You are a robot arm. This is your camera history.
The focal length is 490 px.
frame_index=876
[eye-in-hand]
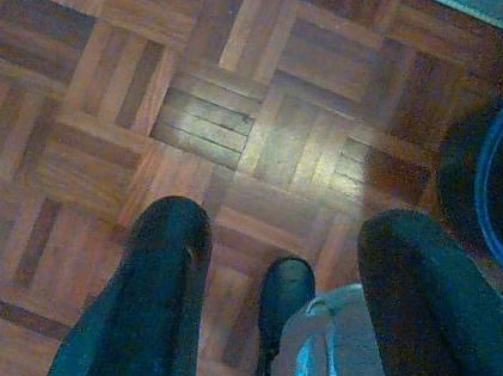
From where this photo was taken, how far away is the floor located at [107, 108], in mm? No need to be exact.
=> 651 mm
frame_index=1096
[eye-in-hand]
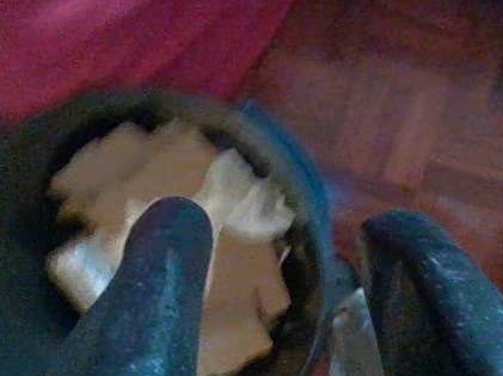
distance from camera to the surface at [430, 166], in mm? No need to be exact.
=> 648 mm
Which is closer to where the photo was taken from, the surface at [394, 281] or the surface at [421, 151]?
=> the surface at [394, 281]
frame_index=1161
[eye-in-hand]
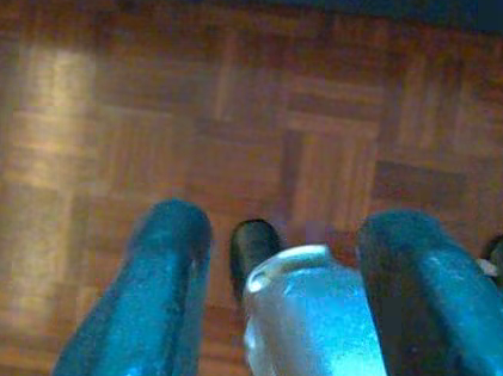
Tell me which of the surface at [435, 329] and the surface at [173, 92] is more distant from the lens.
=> the surface at [173, 92]
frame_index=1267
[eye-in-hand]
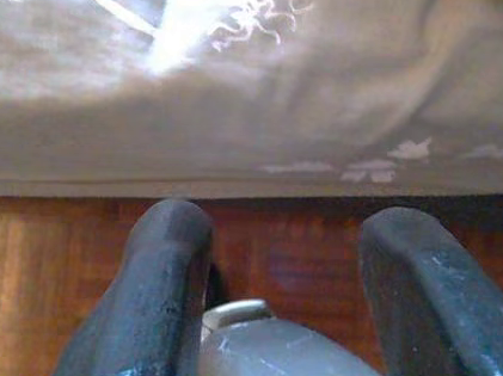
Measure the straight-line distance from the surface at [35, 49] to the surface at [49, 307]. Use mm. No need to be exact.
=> 481 mm
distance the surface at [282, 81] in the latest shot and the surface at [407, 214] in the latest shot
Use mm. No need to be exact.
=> 178 mm
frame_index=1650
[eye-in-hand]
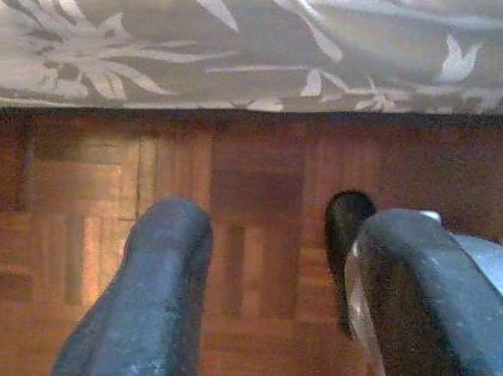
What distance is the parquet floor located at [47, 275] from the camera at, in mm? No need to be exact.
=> 673 mm
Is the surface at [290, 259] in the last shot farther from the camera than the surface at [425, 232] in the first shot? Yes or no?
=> yes
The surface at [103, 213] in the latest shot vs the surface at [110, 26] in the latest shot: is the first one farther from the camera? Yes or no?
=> yes
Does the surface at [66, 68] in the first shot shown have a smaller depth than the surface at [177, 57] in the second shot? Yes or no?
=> no
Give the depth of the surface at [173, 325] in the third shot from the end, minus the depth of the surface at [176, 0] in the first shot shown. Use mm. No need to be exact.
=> -589 mm
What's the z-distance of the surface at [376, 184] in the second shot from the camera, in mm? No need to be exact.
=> 649 mm
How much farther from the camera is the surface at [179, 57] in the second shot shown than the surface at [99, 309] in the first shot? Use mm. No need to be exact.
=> 363 mm
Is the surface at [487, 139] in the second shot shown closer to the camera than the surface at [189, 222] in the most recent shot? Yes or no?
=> no
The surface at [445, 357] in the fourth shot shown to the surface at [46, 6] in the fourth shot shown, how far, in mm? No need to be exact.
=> 260 mm
